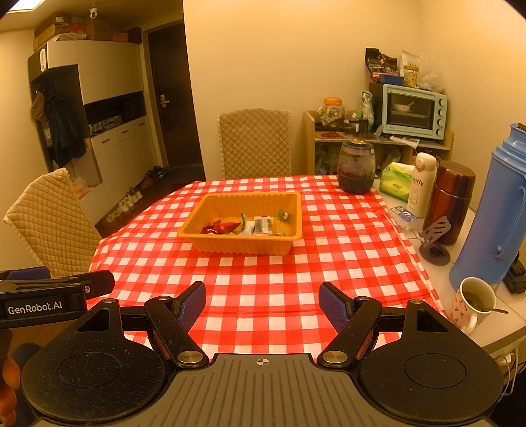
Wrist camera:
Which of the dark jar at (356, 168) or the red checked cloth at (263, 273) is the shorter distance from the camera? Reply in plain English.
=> The red checked cloth, I think.
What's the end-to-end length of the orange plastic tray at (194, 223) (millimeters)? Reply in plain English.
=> Roughly 278 millimeters.
